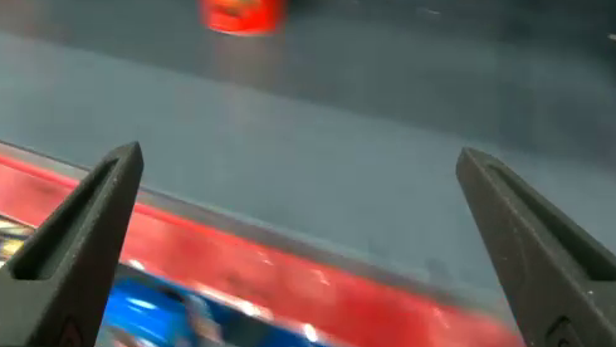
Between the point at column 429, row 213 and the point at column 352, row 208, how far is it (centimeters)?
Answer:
Approximately 4.2 cm.
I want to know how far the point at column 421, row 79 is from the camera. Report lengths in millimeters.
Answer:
Approximately 318 mm.
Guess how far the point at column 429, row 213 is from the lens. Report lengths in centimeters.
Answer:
Approximately 23.3 cm.
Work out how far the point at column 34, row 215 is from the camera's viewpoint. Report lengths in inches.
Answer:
Approximately 9.7 in.
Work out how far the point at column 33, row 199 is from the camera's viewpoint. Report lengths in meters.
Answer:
Approximately 0.241 m.
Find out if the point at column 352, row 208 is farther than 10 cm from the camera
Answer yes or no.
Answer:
Yes.
